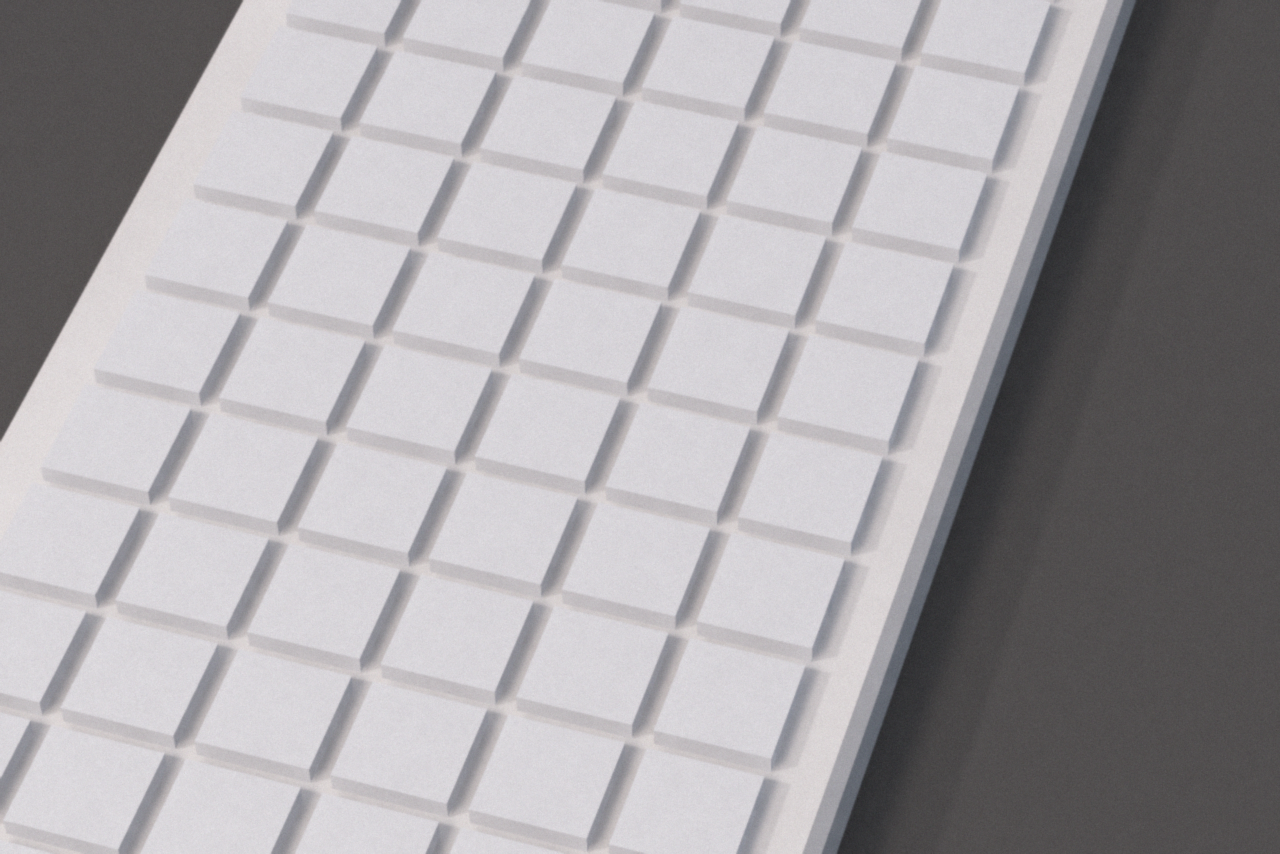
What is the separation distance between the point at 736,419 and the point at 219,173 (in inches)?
3.50

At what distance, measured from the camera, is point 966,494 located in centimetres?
60.0

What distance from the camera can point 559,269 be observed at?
611 mm

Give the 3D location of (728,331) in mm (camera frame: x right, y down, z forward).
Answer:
(13, -14, 598)

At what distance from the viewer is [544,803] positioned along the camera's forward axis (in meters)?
0.545

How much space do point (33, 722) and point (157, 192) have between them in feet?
0.322

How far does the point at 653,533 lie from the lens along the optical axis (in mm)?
574

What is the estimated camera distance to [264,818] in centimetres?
54.4

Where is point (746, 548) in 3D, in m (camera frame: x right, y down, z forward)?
(0.014, 0.016, 0.572)

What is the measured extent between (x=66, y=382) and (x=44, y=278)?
0.122 feet

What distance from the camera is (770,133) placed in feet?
2.048

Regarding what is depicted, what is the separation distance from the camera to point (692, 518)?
0.579 meters

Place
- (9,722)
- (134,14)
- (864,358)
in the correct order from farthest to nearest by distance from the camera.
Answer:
1. (134,14)
2. (864,358)
3. (9,722)

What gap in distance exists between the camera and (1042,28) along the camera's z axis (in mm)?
639

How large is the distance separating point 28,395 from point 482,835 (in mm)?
105

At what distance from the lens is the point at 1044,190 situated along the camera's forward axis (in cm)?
62.0

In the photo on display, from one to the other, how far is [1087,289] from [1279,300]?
0.093 ft

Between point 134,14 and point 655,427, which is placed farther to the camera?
point 134,14

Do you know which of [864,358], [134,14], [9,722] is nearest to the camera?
[9,722]

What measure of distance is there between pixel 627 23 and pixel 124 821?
0.161 meters

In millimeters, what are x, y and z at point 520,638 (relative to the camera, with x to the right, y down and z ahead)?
(-16, 28, 564)
